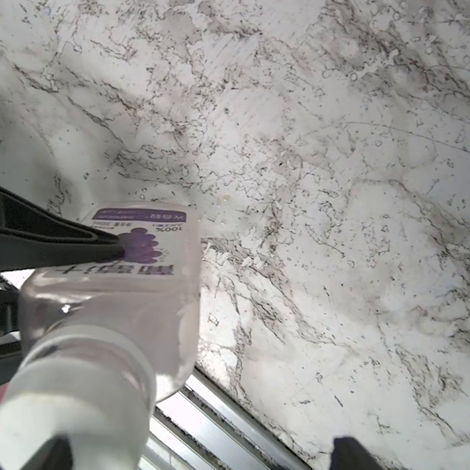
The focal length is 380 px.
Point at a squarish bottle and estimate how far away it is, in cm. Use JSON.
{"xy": [123, 294], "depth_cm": 15.8}
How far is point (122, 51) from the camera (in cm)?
26.9
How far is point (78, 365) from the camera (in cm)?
10.9
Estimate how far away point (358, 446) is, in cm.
8.8
